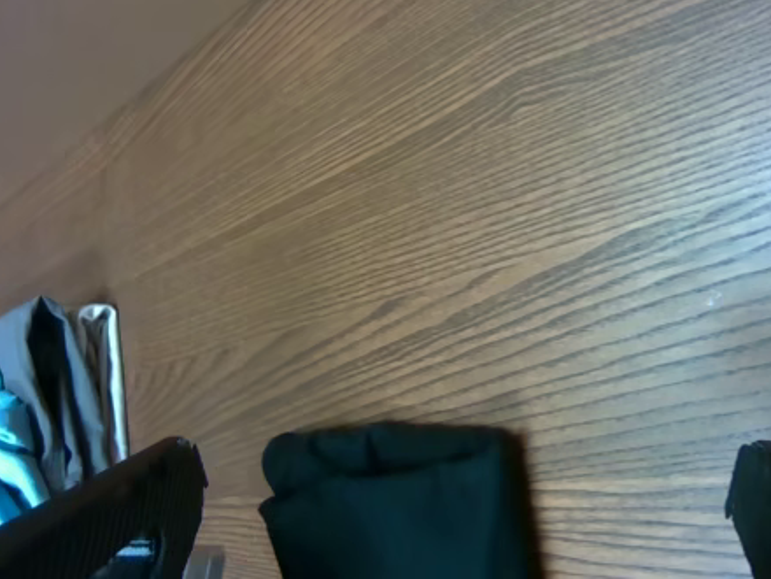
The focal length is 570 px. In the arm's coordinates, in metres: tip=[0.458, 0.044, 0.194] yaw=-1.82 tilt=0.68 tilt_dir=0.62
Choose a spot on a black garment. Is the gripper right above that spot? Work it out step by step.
Black garment: at (398, 506)
Going straight down, the gripper lands at: (692, 333)
Error right in the picture ~ -0.146 m
Error up in the picture ~ -0.104 m
Picture right, in the arm's axes = (cos(yaw), sin(yaw)) = (cos(-1.82), sin(-1.82)) = (-0.247, -0.969)
Picture up, in the arm's axes = (-sin(yaw), cos(yaw)) = (0.969, -0.247)
Move = error right * picture right + error up * picture up = -0.146 * (-0.247, -0.969) + (-0.104) * (0.969, -0.247) = (-0.065, 0.167) m
Target = tip + move = (0.458, 0.044) + (-0.065, 0.167) = (0.393, 0.211) m
Distance to move = sqrt((-0.065)**2 + 0.167**2) = 0.179 m
Lined up (within 0.02 m)? 0.179 >= 0.02, so no
